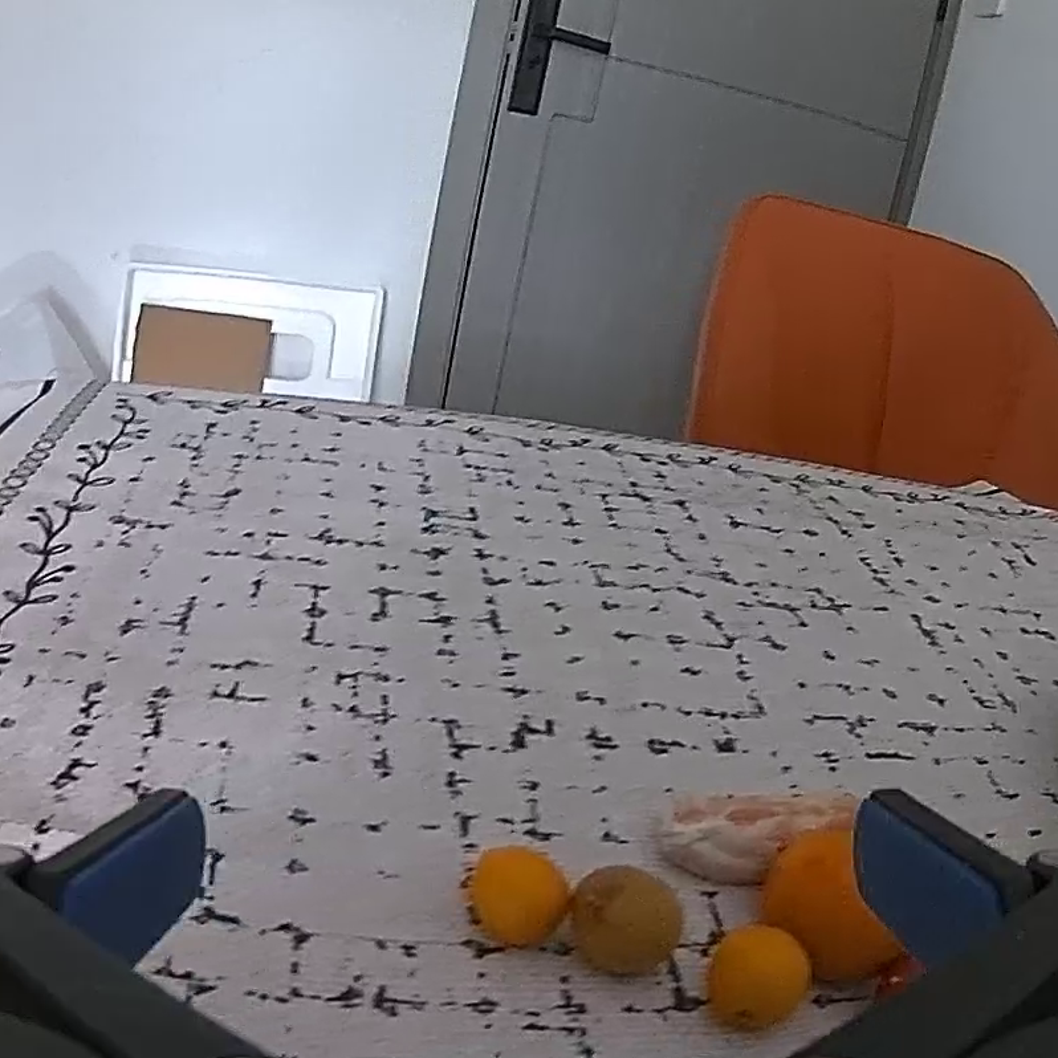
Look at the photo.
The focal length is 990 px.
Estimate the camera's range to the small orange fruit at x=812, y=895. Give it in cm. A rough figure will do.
Looks like 23 cm.
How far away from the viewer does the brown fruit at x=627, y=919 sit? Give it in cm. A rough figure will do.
22 cm or so.
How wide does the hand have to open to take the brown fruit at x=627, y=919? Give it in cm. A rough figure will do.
About 3 cm, judging by the image.
